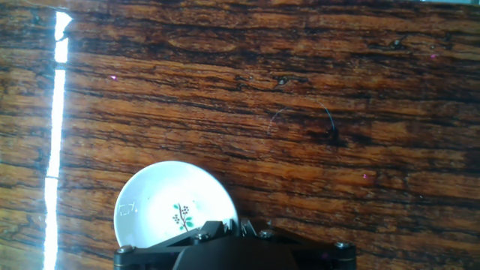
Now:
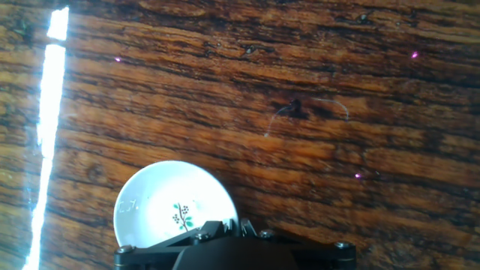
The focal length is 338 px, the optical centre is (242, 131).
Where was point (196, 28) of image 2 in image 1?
[227, 63]
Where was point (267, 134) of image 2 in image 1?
[305, 164]
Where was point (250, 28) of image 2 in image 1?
[282, 60]
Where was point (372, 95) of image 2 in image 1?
[411, 119]
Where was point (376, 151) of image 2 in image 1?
[419, 175]
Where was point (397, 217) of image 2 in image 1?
[444, 239]
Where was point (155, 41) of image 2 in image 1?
[187, 78]
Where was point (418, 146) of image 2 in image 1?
[460, 167]
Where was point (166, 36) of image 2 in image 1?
[197, 72]
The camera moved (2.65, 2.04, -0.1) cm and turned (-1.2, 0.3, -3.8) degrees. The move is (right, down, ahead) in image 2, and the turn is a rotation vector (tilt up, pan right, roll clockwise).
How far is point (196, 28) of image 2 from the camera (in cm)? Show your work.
In image 1: (227, 63)
Lens distortion: small
With the camera's turn undone = (227, 63) rotated by (1.2, -0.3, 3.8) degrees = (230, 55)
Shift in x = 230 − 196 = 34 px
Pixels from centre = 230 − 242 = -12 px
Depth = (focal length × move right − pixels from centre × move ahead) ÷ shift = (338 × 2.65 − (-12) × (-0.1)) ÷ 34 = (895.7 − 1.2) ÷ 34 = 894.5 ÷ 34 = 26.3 cm
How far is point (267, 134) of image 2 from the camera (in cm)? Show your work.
In image 1: (305, 164)
Lens distortion: small
With the camera's turn undone = (305, 164) rotated by (1.2, -0.3, 3.8) degrees = (301, 161)
Shift in x = 301 − 267 = 34 px
Pixels from centre = 301 − 242 = 59 px
Depth = (focal length × move right − pixels from centre × move ahead) ÷ shift = (338 × 2.65 − 59 × (-0.1)) ÷ 34 = (895.7 − (-5.9)) ÷ 34 = 901.6 ÷ 34 = 26.5 cm
